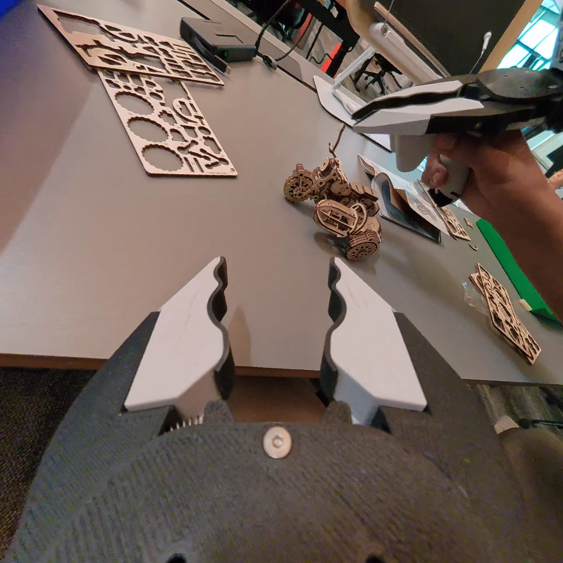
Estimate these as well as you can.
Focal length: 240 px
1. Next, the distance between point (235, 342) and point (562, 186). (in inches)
146.1 inches
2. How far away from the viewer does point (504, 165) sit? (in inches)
8.8 inches
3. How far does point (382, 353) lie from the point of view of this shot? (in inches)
2.9 inches
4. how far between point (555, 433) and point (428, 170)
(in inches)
100.2 inches
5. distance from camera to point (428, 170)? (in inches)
10.6 inches
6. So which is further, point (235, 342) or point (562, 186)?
Point (562, 186)
